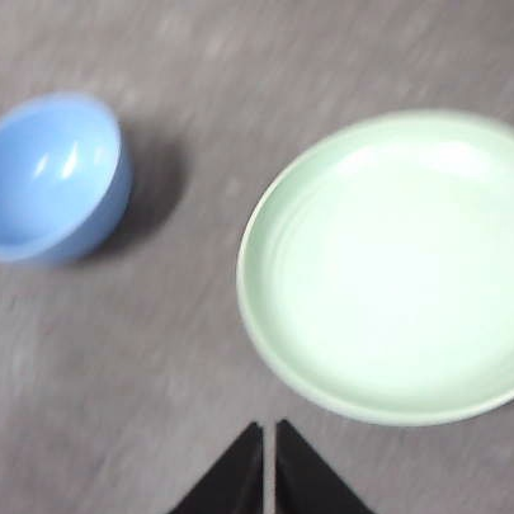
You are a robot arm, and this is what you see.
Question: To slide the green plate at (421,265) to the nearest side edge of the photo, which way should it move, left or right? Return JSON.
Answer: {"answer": "right"}

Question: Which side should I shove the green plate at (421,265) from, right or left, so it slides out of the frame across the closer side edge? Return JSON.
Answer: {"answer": "left"}

